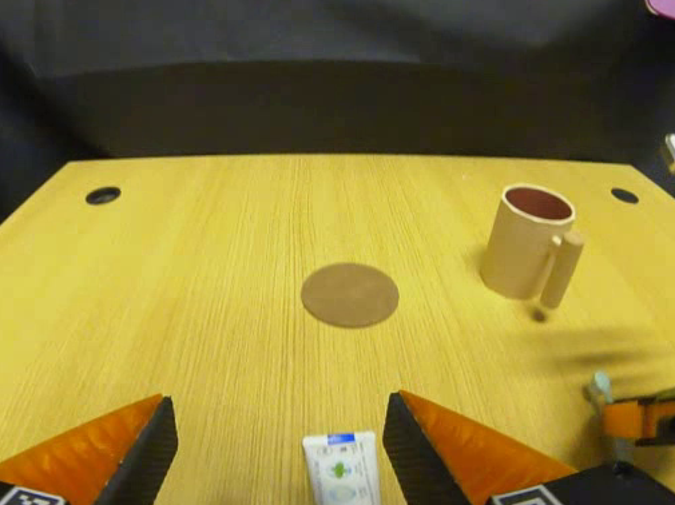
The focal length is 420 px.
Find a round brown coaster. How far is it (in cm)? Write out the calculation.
Location: (348, 291)
Endpoints: (301, 295), (397, 295)
Size in pixels = 397 − 301 = 96 px
True size ≈ 8.4 cm
Distance = focal length × true size ÷ size in pixels = 420 × 8.4 ÷ 96 = 36.8 cm
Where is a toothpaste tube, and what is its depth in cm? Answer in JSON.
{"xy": [336, 452], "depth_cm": 22.8}
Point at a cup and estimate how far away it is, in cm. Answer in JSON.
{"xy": [532, 254], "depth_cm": 31.7}
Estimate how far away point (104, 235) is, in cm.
44.5
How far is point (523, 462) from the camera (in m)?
0.09
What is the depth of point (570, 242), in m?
0.27
